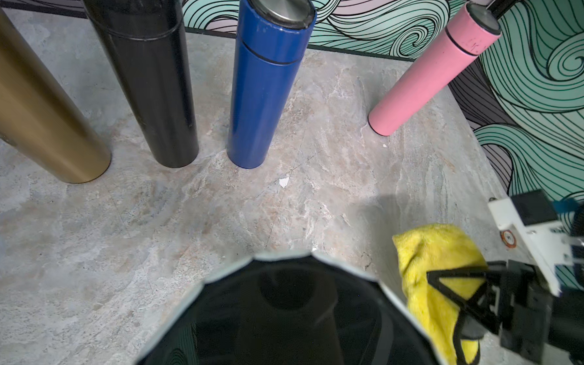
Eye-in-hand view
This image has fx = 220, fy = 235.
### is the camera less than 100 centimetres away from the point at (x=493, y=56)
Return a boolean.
True

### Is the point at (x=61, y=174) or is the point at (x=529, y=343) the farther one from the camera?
It would be the point at (x=61, y=174).

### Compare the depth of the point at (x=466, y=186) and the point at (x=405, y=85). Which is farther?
The point at (x=466, y=186), I'd say.

